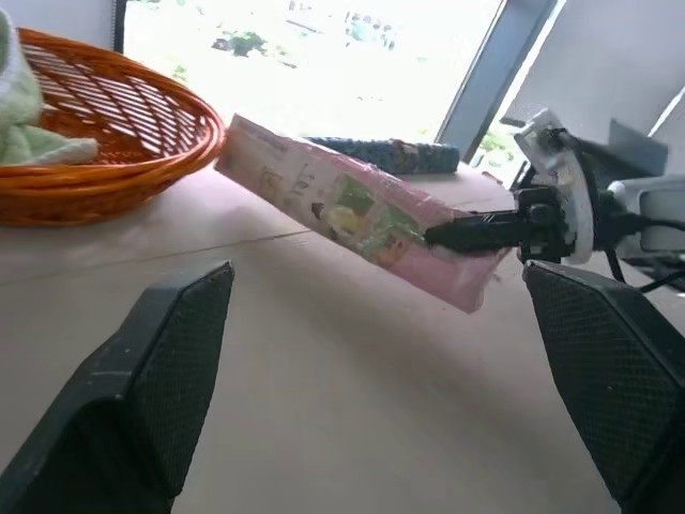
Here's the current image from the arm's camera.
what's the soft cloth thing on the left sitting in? the woven basket
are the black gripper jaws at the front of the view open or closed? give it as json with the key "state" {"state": "open"}
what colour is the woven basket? orange-brown
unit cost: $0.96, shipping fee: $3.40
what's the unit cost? $0.96
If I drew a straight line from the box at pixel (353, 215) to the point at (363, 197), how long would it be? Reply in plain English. The estimated distance from the point at (363, 197) to the box at pixel (353, 215) is 17 mm.
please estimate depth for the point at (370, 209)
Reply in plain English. From where the picture was taken, the point at (370, 209) is about 353 mm away.
